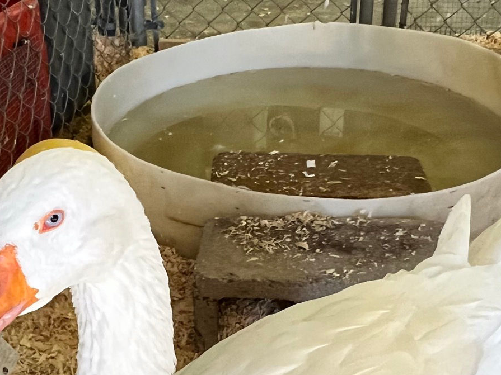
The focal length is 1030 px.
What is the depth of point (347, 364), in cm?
121.6
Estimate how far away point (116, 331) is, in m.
1.101
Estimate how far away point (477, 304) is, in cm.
125.6
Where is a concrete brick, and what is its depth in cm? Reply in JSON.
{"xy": [299, 260], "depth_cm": 163.2}
